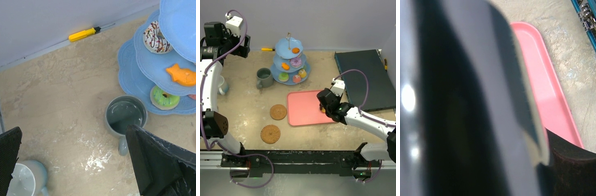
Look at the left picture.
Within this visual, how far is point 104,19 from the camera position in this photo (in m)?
0.524

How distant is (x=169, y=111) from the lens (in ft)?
1.441

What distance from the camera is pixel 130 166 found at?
43.5 centimetres

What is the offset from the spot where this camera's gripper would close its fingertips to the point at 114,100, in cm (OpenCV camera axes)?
(5.4, -2.1, 24.9)

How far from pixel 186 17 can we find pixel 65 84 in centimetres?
32.5

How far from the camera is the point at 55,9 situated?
1.408 feet

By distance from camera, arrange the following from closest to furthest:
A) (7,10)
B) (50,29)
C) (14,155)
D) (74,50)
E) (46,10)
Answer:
(14,155)
(7,10)
(46,10)
(50,29)
(74,50)

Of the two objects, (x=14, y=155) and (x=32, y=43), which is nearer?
(x=14, y=155)

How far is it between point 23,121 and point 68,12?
0.319 m

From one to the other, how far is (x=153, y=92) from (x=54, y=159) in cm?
30.6

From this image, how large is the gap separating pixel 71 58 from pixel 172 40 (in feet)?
1.007

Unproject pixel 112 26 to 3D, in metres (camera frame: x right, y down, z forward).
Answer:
(0.041, -0.216, 0.534)

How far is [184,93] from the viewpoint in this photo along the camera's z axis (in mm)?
354

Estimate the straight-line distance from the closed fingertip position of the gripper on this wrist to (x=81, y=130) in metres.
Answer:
0.323

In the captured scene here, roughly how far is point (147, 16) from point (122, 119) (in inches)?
12.39

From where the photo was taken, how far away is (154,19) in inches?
14.94

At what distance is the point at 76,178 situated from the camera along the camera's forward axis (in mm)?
437

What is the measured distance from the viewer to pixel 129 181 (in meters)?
0.428

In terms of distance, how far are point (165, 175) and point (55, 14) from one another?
1.507 feet

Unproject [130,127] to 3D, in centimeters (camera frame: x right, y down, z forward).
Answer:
(2.6, 2.4, 14.0)

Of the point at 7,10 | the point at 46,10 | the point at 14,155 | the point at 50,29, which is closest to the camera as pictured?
the point at 14,155

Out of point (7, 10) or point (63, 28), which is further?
point (63, 28)

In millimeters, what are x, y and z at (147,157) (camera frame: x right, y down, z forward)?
(29, 35, 105)

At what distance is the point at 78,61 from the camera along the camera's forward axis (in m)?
0.508

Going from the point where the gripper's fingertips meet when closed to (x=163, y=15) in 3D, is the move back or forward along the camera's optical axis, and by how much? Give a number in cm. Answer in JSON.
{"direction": "forward", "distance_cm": 13.6}

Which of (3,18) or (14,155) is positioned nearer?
(14,155)

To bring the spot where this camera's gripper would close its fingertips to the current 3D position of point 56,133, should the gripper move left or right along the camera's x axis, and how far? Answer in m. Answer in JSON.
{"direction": "left", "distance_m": 0.095}
